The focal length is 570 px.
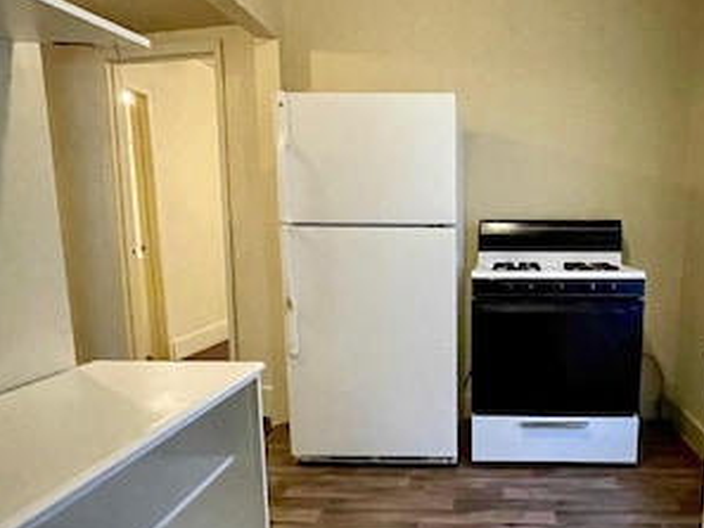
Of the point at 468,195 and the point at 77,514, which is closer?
the point at 77,514

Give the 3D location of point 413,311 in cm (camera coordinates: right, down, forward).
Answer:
(33, 24, 275)

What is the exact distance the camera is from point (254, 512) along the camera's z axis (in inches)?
68.3

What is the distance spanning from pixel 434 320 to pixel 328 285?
54cm

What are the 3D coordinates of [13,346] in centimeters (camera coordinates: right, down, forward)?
(-74, 21, 154)

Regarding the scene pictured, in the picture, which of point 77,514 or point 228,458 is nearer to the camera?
point 77,514

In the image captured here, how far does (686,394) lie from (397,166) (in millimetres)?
2001

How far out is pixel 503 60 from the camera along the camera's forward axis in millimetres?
3213

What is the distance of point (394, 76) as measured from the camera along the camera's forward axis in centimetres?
337

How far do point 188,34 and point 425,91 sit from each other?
140 cm

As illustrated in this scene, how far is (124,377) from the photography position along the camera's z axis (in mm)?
1603

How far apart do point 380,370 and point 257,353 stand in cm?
108

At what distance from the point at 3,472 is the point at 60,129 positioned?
368cm

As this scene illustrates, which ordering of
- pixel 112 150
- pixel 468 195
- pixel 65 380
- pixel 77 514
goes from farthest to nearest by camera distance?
pixel 112 150, pixel 468 195, pixel 65 380, pixel 77 514

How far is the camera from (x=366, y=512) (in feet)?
7.79

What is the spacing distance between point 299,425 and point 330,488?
38cm

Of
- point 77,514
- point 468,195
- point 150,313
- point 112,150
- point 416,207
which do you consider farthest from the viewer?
point 150,313

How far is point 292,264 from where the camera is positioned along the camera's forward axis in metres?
2.87

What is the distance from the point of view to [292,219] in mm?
2856

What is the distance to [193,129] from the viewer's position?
575 centimetres

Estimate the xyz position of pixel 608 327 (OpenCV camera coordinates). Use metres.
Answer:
(1.25, 0.31, 2.53)

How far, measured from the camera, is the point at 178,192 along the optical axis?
570 cm

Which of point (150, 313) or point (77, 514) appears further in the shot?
point (150, 313)
